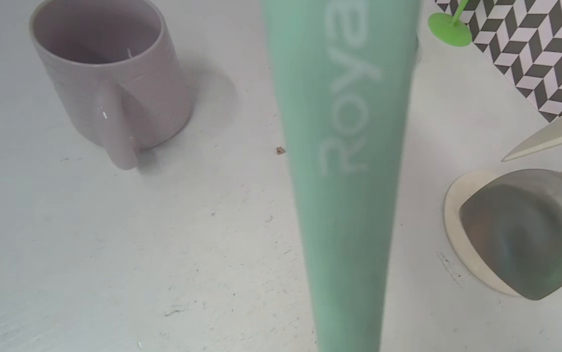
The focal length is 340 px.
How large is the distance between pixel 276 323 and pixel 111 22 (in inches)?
11.63

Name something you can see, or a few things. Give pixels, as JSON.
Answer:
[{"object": "mint-handled spatula", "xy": [337, 95]}]

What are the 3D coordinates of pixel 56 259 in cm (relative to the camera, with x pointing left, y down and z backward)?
(17.0, 6.2, -28.4)

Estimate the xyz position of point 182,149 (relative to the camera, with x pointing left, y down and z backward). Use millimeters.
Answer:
(95, -23, -355)

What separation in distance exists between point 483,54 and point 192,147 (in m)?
0.48

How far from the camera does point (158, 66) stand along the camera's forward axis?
31.4cm

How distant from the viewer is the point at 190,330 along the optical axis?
0.27 meters

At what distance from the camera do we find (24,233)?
292 millimetres

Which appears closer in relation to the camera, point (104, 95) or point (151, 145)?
point (104, 95)

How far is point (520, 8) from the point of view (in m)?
0.45

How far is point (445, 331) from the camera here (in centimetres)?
28.3

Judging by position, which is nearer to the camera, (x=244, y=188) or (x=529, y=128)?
(x=244, y=188)

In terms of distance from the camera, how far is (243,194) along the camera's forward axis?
1.109ft

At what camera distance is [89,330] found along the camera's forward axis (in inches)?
10.15

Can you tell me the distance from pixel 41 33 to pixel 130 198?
0.14m

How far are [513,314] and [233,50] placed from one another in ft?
1.41

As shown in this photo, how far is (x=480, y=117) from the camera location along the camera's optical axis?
1.485 feet
